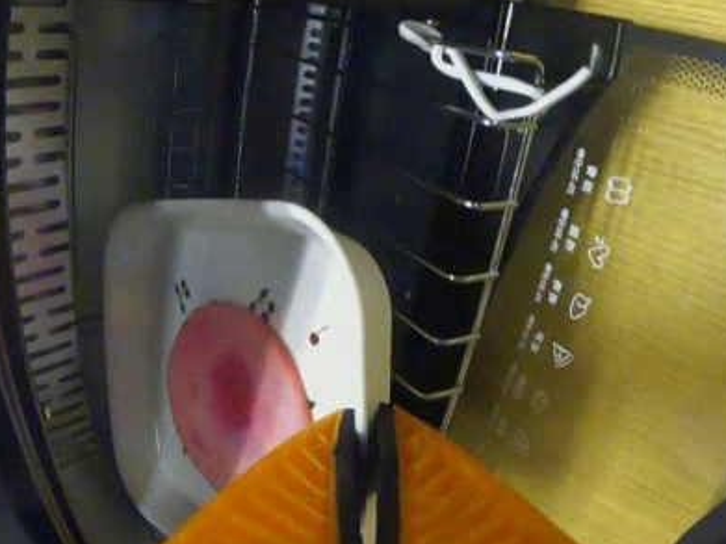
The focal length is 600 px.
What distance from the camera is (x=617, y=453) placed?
17.6 centimetres

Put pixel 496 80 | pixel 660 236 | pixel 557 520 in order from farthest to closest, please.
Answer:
1. pixel 557 520
2. pixel 660 236
3. pixel 496 80

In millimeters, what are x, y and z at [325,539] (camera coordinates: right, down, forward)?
(-7, 54, 94)

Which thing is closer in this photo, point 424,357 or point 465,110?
point 465,110

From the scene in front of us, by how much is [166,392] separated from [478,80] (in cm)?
17.2

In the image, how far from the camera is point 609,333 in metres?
0.176

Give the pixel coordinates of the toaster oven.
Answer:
(145, 108)

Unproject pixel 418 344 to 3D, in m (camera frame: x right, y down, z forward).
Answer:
(0.017, 0.026, 0.184)

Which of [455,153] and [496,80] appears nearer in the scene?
[496,80]

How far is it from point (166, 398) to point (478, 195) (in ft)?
0.489

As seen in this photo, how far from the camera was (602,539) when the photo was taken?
181mm

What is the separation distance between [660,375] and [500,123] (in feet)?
0.329

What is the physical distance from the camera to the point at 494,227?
0.158 meters

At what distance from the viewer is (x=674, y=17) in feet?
0.471

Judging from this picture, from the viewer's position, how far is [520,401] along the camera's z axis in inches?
8.02

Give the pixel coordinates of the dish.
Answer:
(246, 284)

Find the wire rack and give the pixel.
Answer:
[440, 218]

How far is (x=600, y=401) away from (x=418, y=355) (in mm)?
62

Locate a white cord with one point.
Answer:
(500,91)

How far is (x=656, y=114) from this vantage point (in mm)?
155

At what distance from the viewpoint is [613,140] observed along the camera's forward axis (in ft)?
0.547
